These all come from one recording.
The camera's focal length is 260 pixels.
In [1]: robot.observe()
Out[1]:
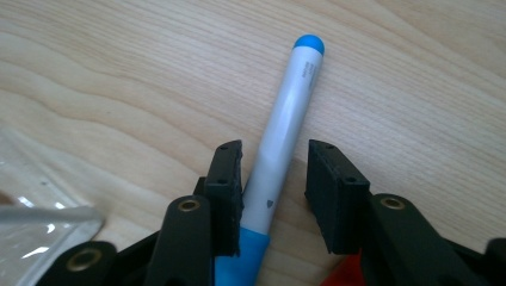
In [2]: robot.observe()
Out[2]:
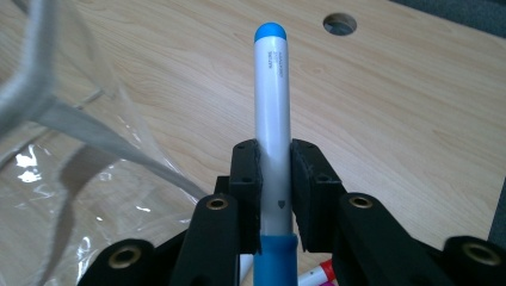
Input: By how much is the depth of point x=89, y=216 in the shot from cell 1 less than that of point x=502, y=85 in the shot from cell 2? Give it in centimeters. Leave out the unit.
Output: 21.8
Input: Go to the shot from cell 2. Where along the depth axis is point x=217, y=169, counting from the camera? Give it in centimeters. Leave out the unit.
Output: 29.6
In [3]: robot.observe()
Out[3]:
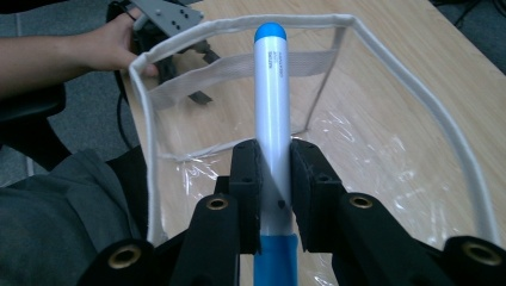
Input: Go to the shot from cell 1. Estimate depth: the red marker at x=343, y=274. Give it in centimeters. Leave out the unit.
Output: 8.3
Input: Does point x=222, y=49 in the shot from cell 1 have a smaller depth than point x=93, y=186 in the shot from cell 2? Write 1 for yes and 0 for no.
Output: 1
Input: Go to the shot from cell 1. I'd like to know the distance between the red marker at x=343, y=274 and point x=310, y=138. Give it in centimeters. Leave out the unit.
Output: 5.7
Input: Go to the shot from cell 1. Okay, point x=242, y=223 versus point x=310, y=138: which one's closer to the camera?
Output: point x=242, y=223
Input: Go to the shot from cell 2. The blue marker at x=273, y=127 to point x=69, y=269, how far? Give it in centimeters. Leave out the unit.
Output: 27.2
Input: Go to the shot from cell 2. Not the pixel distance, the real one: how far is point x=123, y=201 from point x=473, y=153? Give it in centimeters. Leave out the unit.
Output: 39.3
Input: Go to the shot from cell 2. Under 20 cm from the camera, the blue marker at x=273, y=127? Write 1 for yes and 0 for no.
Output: 1
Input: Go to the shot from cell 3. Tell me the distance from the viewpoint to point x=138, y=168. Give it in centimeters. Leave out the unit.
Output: 44.3
